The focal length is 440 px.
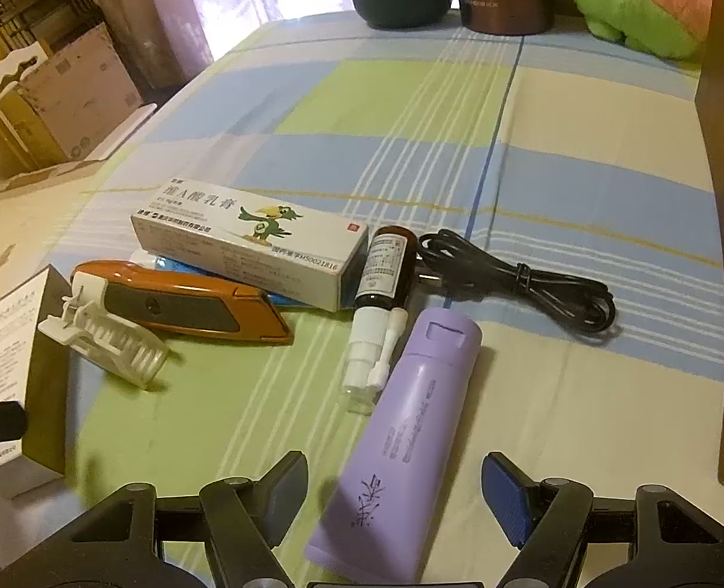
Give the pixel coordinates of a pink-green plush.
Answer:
(641,2)

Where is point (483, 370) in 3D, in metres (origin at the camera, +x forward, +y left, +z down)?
(0.184, -0.052, 0.032)

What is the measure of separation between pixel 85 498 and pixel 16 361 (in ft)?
0.303

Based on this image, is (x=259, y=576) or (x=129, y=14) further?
(x=129, y=14)

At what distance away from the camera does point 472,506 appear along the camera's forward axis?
14.9 centimetres

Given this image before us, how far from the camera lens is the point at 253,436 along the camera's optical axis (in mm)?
188

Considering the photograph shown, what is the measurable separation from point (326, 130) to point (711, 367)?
0.304 m

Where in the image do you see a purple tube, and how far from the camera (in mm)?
(408,436), 153 mm

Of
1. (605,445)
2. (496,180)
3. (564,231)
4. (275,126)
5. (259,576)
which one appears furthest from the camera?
(275,126)

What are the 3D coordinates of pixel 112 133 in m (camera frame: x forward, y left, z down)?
(1.379, 0.909, -0.610)

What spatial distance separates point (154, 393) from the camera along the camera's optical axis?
214 mm

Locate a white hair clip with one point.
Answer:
[110, 341]

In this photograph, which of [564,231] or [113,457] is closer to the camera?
[113,457]

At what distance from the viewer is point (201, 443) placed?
190 millimetres

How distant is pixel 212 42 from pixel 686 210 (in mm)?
1858

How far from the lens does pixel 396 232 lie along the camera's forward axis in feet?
0.705

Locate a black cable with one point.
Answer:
(522, 287)

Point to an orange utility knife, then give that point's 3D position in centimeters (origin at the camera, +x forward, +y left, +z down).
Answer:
[181,305], at (21.5, 9.2, 0.4)

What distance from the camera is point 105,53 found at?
4.140 ft

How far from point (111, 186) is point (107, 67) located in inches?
54.17

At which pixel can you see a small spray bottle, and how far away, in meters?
[378,299], 0.196 meters

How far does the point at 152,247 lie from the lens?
0.766 ft

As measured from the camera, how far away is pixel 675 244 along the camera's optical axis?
203mm
